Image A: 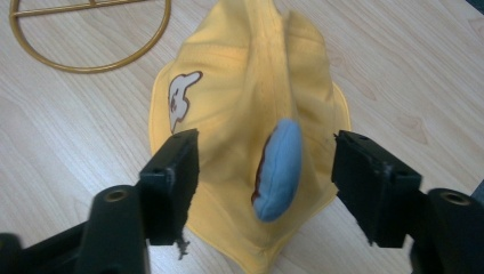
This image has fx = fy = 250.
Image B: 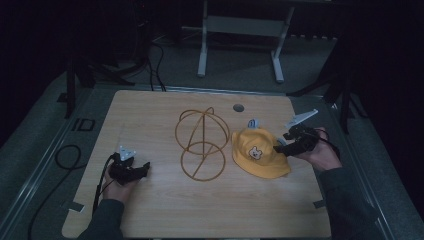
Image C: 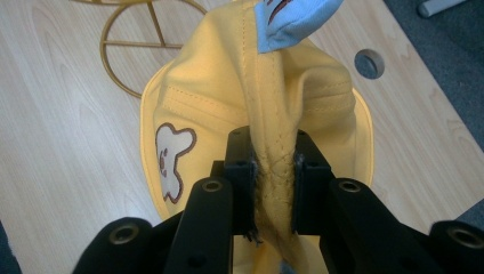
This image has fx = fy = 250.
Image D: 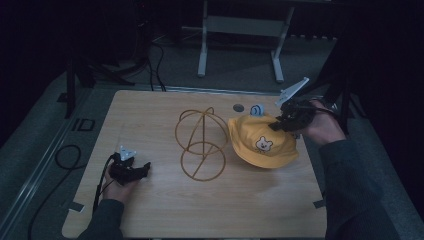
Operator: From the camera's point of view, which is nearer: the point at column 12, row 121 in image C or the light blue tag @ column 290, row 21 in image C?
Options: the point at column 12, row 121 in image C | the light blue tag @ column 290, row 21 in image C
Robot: the light blue tag @ column 290, row 21 in image C
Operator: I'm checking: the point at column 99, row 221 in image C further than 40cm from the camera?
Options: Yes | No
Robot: No
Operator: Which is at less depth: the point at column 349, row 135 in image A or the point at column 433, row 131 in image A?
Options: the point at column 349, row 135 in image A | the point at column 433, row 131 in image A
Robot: the point at column 349, row 135 in image A
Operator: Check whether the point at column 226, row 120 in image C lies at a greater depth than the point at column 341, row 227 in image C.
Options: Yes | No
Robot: Yes
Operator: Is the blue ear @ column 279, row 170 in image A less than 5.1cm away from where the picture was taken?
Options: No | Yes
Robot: No
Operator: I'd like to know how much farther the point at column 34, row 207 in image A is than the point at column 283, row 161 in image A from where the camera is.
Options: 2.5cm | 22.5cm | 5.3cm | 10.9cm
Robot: 10.9cm
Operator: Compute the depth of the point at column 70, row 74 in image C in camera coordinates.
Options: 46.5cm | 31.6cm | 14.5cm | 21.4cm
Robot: 31.6cm
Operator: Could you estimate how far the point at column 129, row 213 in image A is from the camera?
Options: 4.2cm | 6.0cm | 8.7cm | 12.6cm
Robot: 6.0cm
